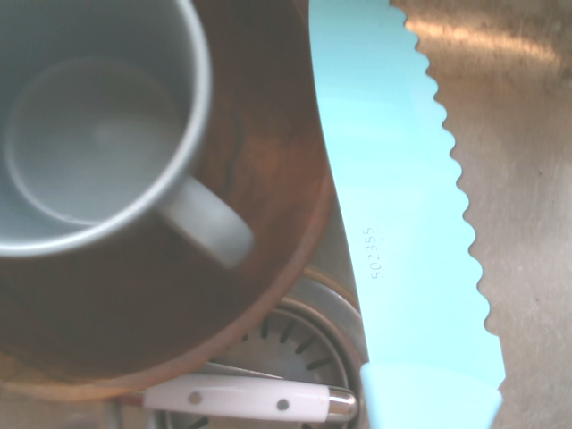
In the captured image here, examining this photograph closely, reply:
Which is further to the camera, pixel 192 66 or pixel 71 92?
pixel 71 92

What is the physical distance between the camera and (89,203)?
0.678ft

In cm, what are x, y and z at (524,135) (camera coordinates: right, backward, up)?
(10.6, -24.5, 3.3)

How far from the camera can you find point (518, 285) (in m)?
0.23

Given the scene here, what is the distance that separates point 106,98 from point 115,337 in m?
0.09

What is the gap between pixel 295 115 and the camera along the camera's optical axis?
0.676ft

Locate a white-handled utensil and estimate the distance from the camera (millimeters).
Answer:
(241,399), 213 millimeters

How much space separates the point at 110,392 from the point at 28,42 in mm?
124

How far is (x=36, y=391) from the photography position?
0.531 feet

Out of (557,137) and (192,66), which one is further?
(557,137)

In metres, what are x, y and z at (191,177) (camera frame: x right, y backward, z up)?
(-0.025, -0.144, 0.009)

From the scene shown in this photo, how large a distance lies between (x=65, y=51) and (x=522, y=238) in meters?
0.20

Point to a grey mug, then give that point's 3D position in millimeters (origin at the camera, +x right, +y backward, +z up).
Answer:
(89, 134), at (-77, -213, 29)

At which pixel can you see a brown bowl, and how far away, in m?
[259,179], 0.216 m

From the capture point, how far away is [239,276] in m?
0.20

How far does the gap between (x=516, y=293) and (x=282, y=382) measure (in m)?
0.11

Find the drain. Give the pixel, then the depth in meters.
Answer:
(299,335), 0.232 meters

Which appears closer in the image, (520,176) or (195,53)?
(195,53)

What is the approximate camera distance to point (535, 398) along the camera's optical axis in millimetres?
228

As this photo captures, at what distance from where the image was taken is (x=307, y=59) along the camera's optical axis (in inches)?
7.64

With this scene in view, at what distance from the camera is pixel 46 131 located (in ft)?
0.69
